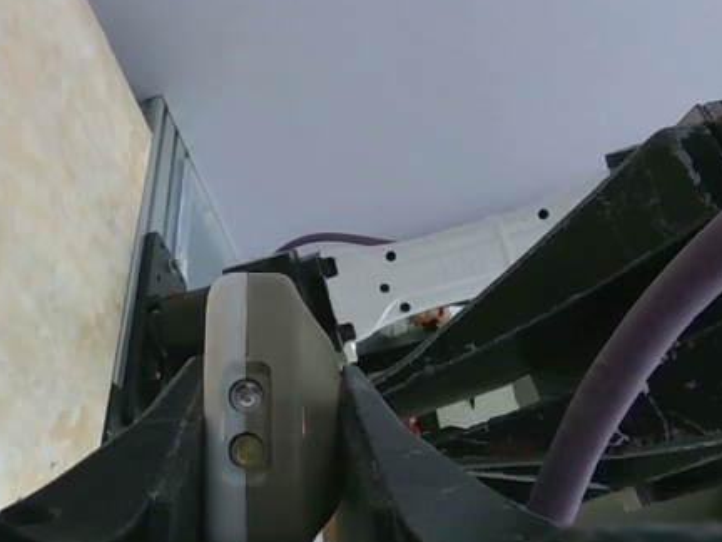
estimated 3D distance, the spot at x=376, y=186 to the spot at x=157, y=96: 27 centimetres
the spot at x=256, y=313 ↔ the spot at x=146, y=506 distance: 4 centimetres
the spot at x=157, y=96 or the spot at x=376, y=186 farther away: the spot at x=376, y=186
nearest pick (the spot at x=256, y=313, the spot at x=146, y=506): the spot at x=146, y=506
